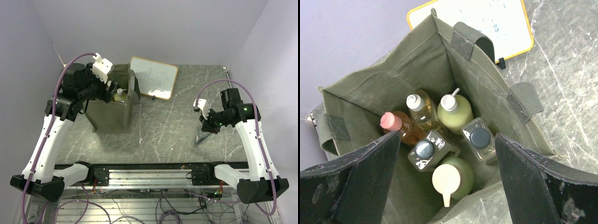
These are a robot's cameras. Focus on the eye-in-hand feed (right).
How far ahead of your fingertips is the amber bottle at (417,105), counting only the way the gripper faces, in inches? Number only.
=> 6
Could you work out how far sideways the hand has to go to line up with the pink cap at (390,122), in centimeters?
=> left 11
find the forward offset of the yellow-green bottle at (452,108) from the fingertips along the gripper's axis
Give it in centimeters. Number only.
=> 16
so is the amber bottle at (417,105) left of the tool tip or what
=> Yes
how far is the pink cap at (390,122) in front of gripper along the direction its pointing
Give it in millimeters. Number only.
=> 118
